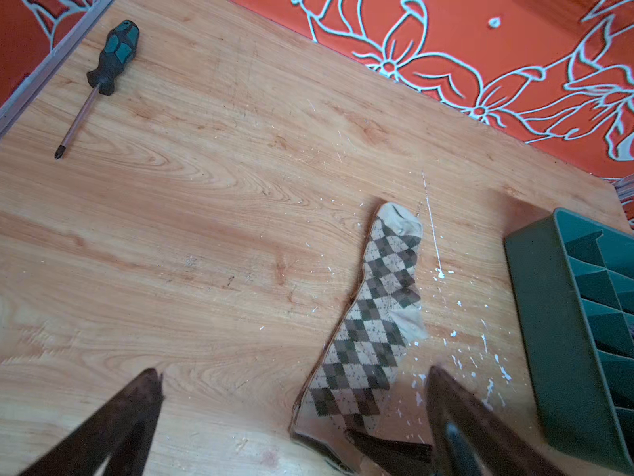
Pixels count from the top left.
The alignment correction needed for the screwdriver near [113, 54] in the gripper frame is 0.21 m to the left and 0.12 m up.
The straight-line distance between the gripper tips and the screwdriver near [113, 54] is 0.41 m.
